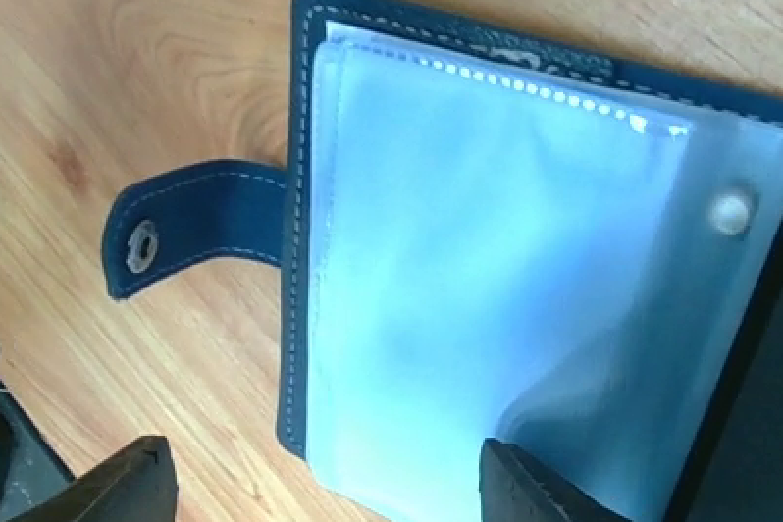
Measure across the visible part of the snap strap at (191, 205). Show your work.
Real size ≈ 1.9 cm
Edges: (183, 167), (203, 262)
Size in pixels = sqrt((203 - 183)^2 + (262 - 167)^2) = 97 px
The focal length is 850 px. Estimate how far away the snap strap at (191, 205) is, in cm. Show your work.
Depth = focal length * real size / size in pixels = 850 * 1.9 / 97 = 16.6 cm
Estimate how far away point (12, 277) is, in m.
0.271
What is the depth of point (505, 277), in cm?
13.1
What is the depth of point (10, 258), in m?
0.267
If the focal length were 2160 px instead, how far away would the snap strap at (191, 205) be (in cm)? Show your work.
Depth = focal length * real size / size in pixels = 2160 * 1.9 / 97 = 42.3 cm
